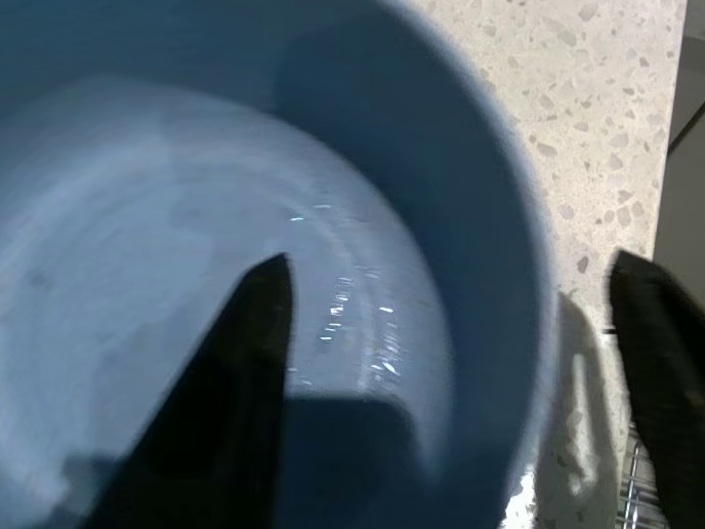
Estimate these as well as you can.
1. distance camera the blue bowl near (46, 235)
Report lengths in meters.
Somewhere near 0.154 m.
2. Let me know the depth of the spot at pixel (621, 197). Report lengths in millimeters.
Depth: 157 mm.
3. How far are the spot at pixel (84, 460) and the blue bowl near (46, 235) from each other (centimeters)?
Estimated: 5.1 cm.
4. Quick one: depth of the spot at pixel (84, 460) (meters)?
I'd say 0.147 m.
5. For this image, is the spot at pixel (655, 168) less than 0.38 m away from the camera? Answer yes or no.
Yes
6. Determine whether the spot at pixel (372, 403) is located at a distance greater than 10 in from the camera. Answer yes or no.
No
